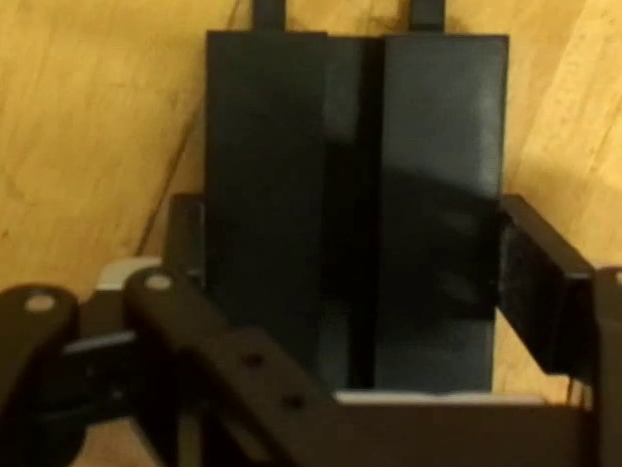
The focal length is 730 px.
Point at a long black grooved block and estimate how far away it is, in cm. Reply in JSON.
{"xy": [446, 69], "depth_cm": 15.7}
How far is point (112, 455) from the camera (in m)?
0.175
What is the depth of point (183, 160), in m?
0.170
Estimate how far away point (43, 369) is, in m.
0.100
